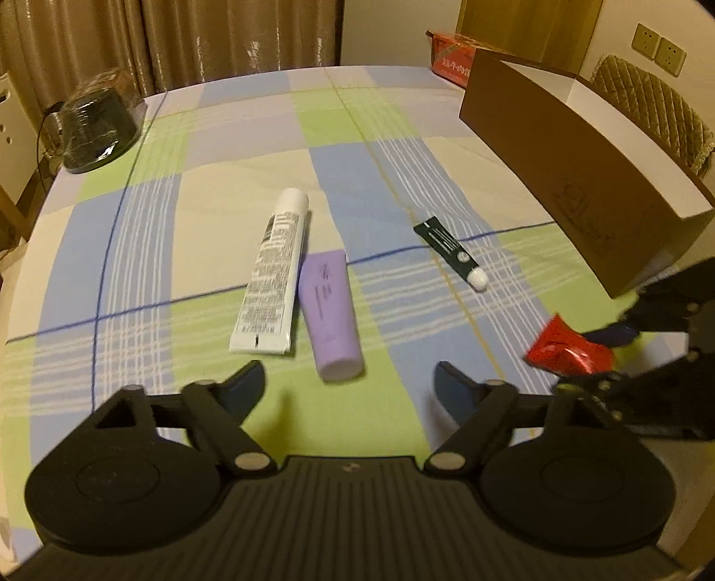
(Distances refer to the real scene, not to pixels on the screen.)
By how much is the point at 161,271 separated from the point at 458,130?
0.404 m

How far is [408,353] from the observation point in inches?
8.74

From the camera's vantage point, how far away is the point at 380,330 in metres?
0.231

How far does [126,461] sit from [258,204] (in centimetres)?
27.2

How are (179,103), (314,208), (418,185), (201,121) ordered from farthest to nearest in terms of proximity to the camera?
1. (179,103)
2. (201,121)
3. (418,185)
4. (314,208)

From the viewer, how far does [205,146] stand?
1.151 ft

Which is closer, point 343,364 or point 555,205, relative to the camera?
point 343,364

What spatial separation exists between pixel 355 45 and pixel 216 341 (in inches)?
50.28

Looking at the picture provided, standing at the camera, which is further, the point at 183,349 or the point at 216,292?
the point at 216,292

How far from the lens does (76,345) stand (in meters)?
0.198

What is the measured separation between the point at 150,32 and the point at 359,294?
138.9 centimetres

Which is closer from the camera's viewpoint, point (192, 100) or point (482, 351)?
point (482, 351)

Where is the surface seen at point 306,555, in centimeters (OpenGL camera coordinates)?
(-0.7, -4.1, -3.8)

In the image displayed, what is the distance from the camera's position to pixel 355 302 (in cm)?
24.3

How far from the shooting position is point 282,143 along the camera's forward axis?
0.359 metres

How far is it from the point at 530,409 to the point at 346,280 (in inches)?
6.83

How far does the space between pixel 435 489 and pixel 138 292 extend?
0.263 metres

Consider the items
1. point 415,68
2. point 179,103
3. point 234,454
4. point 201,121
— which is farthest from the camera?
point 415,68

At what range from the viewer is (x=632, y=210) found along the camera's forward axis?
8.45 inches

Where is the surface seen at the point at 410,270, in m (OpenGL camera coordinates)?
(0.047, 0.012, -0.265)

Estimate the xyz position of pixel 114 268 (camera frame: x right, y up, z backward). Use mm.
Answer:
(-211, 15, -243)

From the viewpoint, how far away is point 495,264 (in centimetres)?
27.5

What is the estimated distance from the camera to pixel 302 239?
0.834 feet
